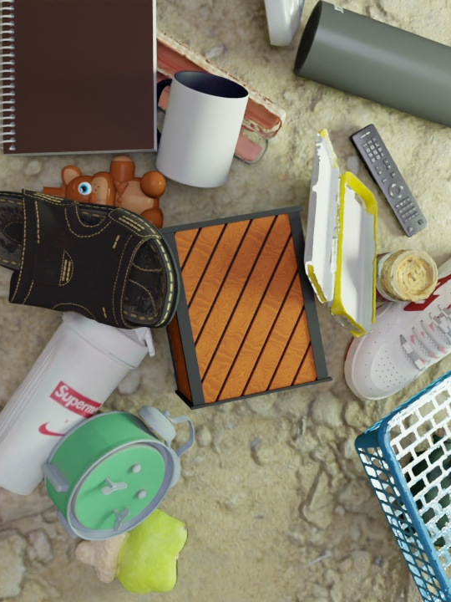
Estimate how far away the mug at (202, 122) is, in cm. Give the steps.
Edges: (212, 74), (186, 185)
Real size parallel to the image plane ≈ 12.0 cm
Size in the image = √((212 - 186)² + (185 - 74)²) = 114 px
Focal length ≈ 770 px
Depth = focal length · real size / size in the image = 770 · 12.0 / 114 = 81.1 cm
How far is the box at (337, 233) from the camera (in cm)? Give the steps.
Edges: (321, 130), (356, 336)
Real size parallel to the image plane ≈ 21.7 cm
Size in the image = √((356 - 321)² + (336 - 130)²) = 209 px
Depth = focal length · real size / size in the image = 770 · 21.7 / 209 = 79.9 cm
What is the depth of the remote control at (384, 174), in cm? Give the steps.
Edges: (360, 129), (418, 232)
Real size parallel to the image plane ≈ 13.6 cm
Size in the image = √((418 - 360)² + (232 - 129)²) = 118 px
Depth = focal length · real size / size in the image = 770 · 13.6 / 118 = 88.7 cm
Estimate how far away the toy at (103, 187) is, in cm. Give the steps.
Edges: (43, 188), (162, 224)
Real size parallel to the image plane ≈ 13.2 cm
Size in the image = √((162 - 43)² + (224 - 188)²) = 124 px
Depth = focal length · real size / size in the image = 770 · 13.2 / 124 = 82.0 cm
